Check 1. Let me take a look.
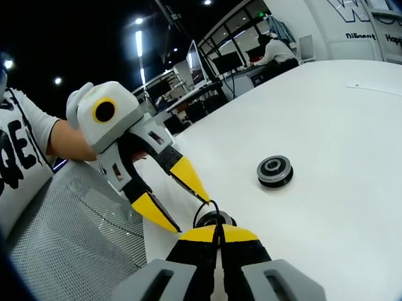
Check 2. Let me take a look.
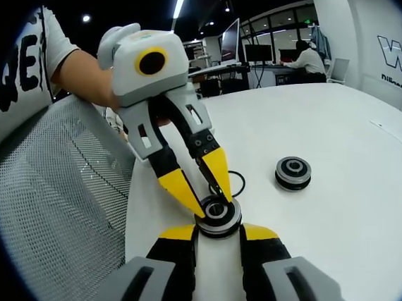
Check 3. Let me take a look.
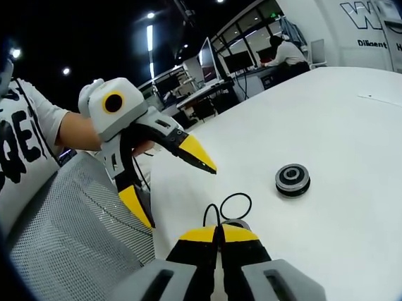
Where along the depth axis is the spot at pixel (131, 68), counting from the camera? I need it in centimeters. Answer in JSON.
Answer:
{"estimate_cm": 330.1}
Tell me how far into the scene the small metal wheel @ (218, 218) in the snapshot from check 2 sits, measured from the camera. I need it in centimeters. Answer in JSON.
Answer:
{"estimate_cm": 11.3}
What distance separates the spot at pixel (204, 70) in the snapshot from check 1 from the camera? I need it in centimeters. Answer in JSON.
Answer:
{"estimate_cm": 64.4}
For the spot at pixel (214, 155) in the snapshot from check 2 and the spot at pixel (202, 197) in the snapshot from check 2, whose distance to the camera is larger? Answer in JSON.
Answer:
{"estimate": "spot at pixel (202, 197) in the snapshot from check 2"}
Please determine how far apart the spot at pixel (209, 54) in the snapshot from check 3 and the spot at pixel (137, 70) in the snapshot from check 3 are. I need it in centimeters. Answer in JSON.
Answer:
{"estimate_cm": 394.1}
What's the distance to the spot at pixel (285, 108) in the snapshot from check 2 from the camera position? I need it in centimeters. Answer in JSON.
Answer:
{"estimate_cm": 33.3}
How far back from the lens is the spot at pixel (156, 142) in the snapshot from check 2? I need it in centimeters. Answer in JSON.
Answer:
{"estimate_cm": 12.6}
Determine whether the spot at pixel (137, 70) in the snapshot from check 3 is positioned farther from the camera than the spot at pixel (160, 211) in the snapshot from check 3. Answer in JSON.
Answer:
{"estimate": true}
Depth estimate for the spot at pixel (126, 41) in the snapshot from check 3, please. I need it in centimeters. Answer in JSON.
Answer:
{"estimate_cm": 223.3}
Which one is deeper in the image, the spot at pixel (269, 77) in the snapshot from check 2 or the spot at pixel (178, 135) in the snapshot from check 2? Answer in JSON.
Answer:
{"estimate": "spot at pixel (269, 77) in the snapshot from check 2"}
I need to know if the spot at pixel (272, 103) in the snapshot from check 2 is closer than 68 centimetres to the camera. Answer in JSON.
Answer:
{"estimate": true}
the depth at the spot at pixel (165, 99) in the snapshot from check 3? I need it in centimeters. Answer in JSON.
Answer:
{"estimate_cm": 319.7}
